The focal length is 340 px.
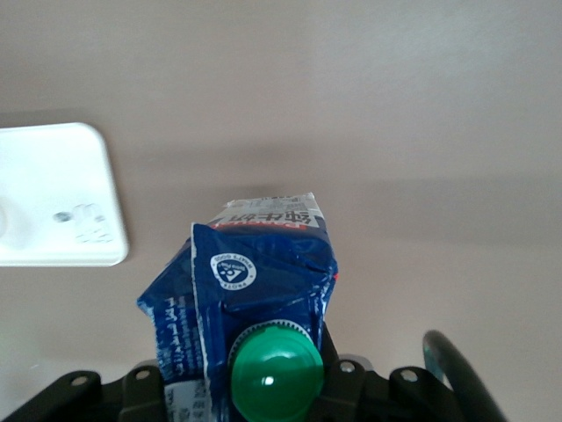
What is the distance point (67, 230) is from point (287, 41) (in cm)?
43.8

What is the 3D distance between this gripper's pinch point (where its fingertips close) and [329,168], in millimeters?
318

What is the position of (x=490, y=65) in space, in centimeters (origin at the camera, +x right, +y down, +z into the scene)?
(23.8, -16.8, 38.6)

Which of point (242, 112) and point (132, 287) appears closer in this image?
point (242, 112)

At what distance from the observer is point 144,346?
1.966 feet

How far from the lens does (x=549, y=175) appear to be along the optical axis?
415mm

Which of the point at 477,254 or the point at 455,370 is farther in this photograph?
the point at 477,254

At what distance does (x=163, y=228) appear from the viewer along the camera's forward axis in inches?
20.25

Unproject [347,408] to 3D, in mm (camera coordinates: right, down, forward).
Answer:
(17, 51, 88)

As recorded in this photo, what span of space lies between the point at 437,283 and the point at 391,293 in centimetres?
6.6

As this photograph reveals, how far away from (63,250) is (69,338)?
18.6 cm

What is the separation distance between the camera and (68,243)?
54.2 centimetres

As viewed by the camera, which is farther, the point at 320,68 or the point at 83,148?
the point at 83,148

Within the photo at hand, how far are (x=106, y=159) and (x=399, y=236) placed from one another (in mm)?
428

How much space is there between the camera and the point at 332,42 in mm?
401

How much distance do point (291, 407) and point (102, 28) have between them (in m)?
0.499

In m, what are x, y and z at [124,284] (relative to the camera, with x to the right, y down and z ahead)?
(-0.263, 0.119, 0.560)

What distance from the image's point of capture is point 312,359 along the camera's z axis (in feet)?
0.361

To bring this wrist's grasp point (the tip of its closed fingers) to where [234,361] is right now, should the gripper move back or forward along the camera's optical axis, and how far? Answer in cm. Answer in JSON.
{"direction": "back", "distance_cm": 5.6}

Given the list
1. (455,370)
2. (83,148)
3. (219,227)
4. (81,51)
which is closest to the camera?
(455,370)

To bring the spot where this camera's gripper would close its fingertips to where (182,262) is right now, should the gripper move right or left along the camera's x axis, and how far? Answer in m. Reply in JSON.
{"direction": "left", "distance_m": 0.026}

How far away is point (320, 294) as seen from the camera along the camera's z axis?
121 mm

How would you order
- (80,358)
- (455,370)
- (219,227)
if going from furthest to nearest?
(80,358), (219,227), (455,370)

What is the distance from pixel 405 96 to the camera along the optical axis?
1.342 feet

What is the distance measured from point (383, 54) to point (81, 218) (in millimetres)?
489

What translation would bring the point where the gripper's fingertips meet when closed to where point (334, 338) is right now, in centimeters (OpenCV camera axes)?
(9.2, 13.9, 37.3)

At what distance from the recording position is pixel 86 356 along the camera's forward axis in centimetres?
62.7
